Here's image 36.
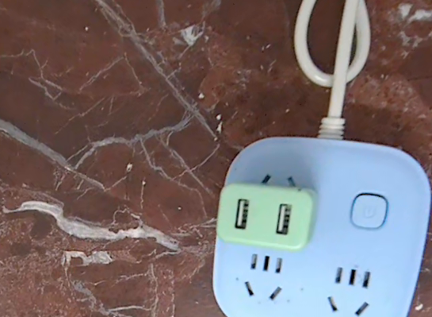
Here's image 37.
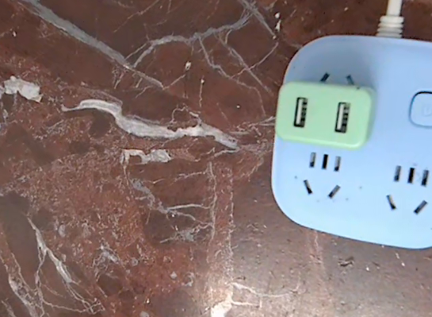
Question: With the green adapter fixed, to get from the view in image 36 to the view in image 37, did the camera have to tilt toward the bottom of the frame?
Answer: yes

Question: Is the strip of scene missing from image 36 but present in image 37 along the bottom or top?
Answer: bottom

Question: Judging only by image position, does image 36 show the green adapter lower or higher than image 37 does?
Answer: lower

